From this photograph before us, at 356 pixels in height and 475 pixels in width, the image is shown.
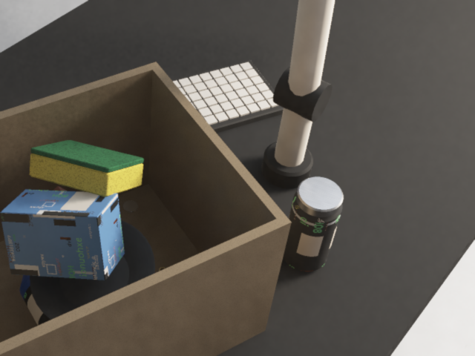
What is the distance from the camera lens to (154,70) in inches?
40.81

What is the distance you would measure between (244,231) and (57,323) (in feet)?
0.907

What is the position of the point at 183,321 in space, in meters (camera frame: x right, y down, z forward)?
(-0.060, 0.159, 0.908)

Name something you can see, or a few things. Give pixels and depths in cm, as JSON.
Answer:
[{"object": "sponge", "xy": [86, 167], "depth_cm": 91.3}]

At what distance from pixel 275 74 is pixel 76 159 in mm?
563

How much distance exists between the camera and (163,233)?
1.137 metres

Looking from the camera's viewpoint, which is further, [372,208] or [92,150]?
[372,208]

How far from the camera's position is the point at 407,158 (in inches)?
50.93

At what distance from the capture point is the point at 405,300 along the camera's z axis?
1.108 metres

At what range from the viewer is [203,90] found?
52.18 inches

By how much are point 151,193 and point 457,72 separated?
619mm

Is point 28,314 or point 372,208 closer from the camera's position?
point 28,314

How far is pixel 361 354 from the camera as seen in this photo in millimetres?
1043

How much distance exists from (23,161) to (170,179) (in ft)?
0.660

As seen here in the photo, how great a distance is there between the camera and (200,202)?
3.464 feet

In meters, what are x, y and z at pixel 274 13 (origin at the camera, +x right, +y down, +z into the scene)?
(0.069, -0.304, 1.516)

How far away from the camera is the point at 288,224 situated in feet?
2.922

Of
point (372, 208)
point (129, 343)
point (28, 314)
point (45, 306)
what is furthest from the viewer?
point (372, 208)
